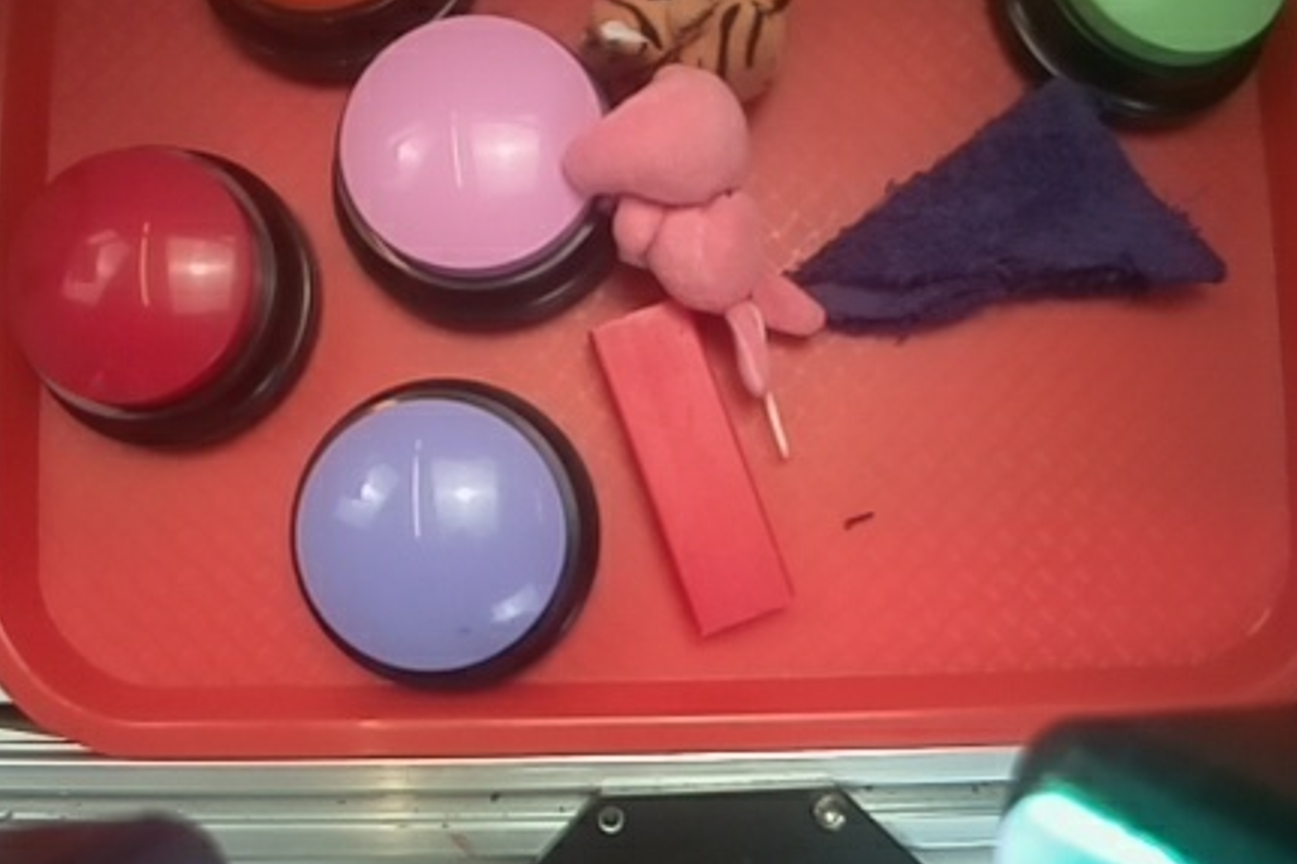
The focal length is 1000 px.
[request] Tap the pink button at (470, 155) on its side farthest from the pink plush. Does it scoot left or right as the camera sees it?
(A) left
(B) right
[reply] (B) right
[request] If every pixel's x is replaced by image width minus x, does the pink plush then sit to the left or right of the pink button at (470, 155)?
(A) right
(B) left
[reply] (B) left
